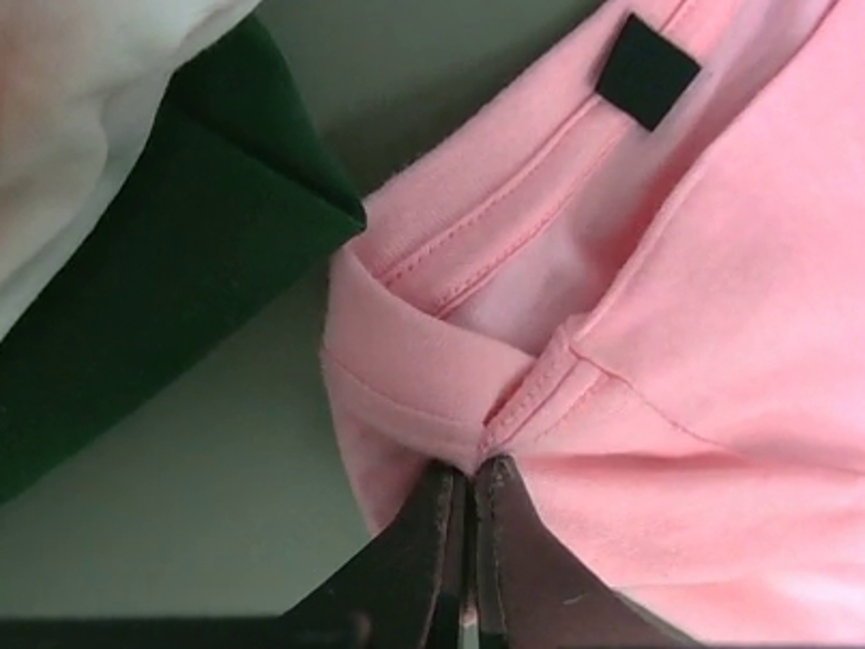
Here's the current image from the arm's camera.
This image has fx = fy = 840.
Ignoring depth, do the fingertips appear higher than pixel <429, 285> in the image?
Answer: No.
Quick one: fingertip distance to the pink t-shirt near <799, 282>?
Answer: Around 85mm.
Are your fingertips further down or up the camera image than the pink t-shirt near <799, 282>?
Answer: Down.
